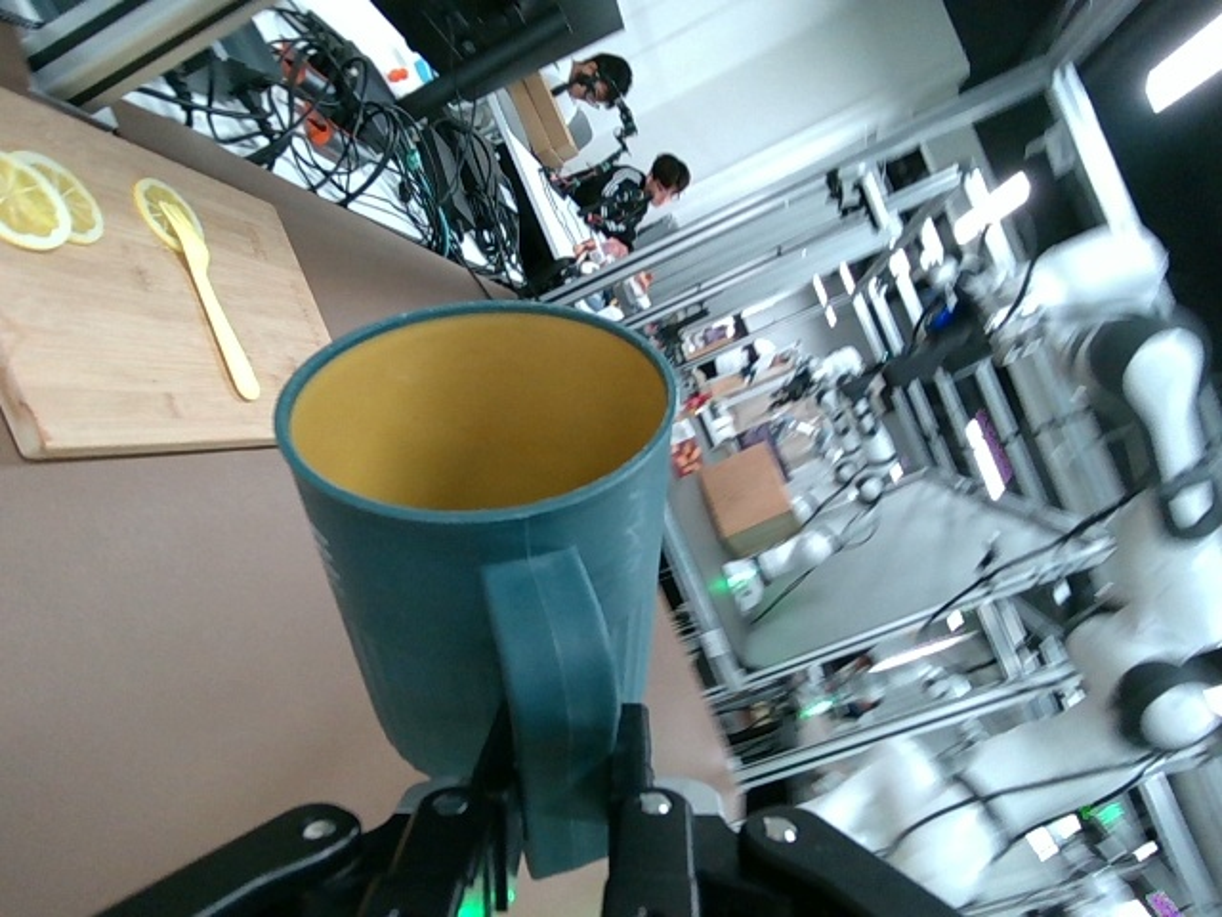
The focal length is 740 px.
Could you tell me the width of the teal handle? (Unit: cm)
1.8cm.
How far does the camera sit from the teal handle?
A. 12.3cm
B. 25.8cm
A
How far away does the cutting board sit from the point where this was shot?
A. 14.1cm
B. 25.6cm
C. 46.3cm
C
How far is the fork from me, looking through this camera?
A. 28.6cm
B. 106.7cm
C. 14.8cm
D. 55.2cm
D
